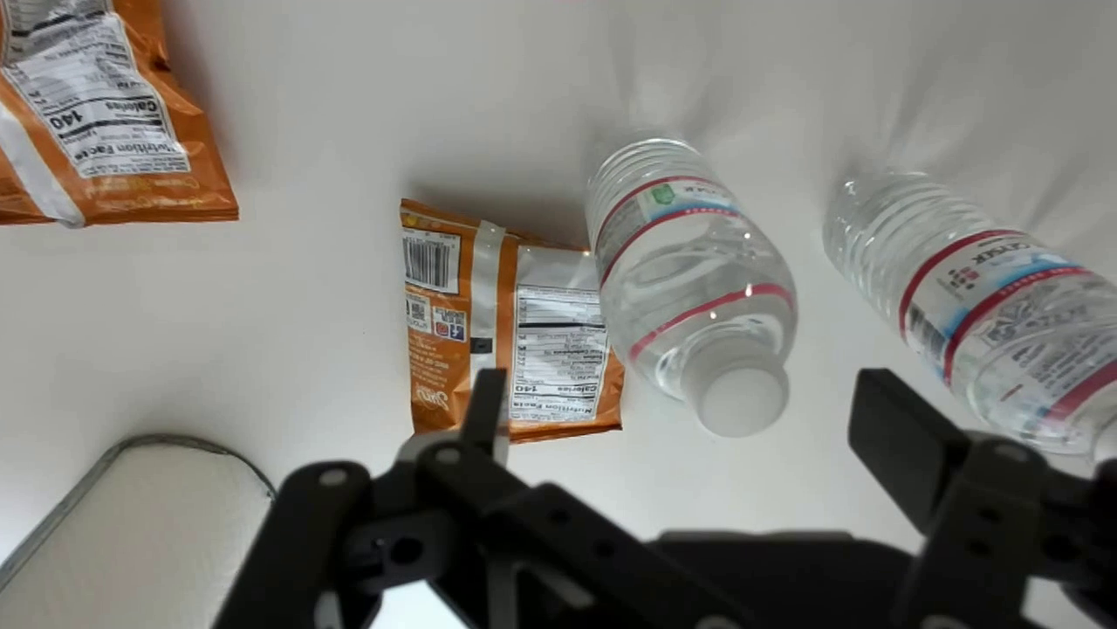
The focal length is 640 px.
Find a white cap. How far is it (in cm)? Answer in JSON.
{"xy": [735, 376], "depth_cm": 17.1}
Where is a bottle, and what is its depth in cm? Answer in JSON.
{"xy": [995, 307], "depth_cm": 23.2}
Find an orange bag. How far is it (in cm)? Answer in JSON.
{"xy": [110, 160], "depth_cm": 31.0}
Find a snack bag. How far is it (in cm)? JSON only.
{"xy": [502, 286], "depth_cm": 33.5}
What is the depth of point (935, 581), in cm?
7.6
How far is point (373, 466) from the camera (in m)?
0.444
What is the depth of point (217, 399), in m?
0.412
